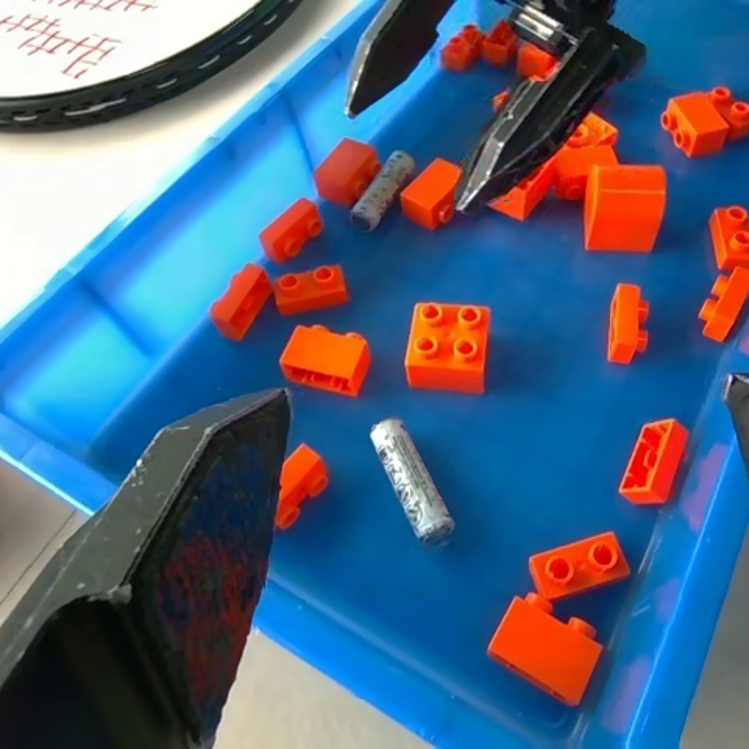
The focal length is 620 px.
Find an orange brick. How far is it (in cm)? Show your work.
Position in the image: (448, 334)
Edges: (443, 389), (450, 305)
Size in pixels = sqrt((450 - 443)^2 + (389 - 305)^2) = 84 px
True size ≈ 3.3 cm
Distance from the camera = focal length * true size / size in pixels = 620 * 3.3 / 84 = 24.4 cm
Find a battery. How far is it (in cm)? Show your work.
Position in the image: (428, 515)
Edges: (381, 422), (439, 539)
Size in pixels = sqrt((439 - 381)^2 + (539 - 422)^2) = 131 px
True size ≈ 4.7 cm
Distance from the camera = focal length * true size / size in pixels = 620 * 4.7 / 131 = 22.2 cm
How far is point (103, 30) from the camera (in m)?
0.379
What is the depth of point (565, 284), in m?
0.266
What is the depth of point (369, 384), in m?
0.245
